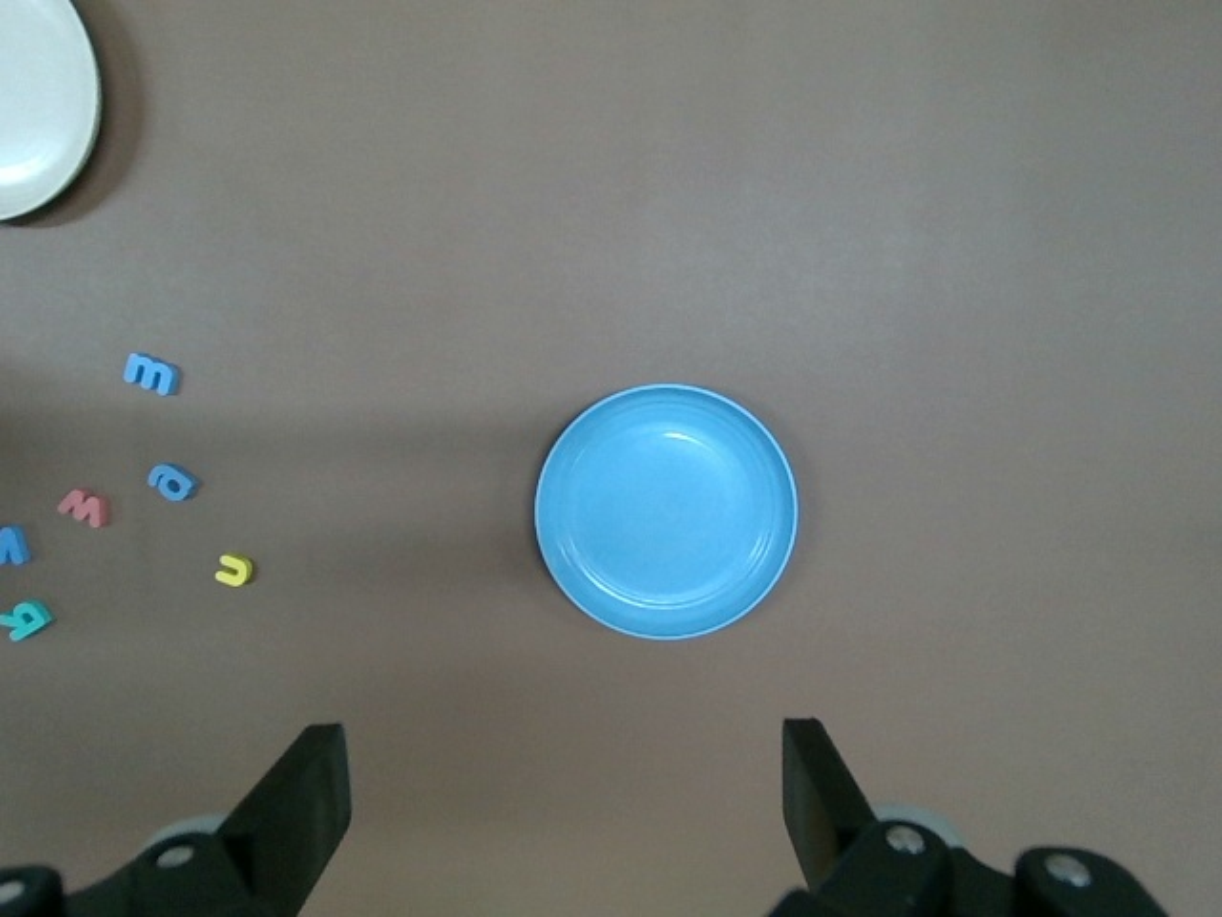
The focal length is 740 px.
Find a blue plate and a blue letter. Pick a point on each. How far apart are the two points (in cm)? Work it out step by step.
Blue plate: at (669, 495), depth ≈ 57.4 cm
Blue letter: at (146, 371), depth ≈ 57.0 cm
Gap across the image ≈ 41.8 cm
Depth gap = 57.4 - 57.0 = 0.4 cm
Straight-line distance = sqrt(gap across the image^2 + depth gap^2) = sqrt(41.8^2 + 0.4^2) = 41.8 cm
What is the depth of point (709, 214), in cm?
54.4
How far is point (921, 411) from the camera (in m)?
0.56
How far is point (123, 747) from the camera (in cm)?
62.9
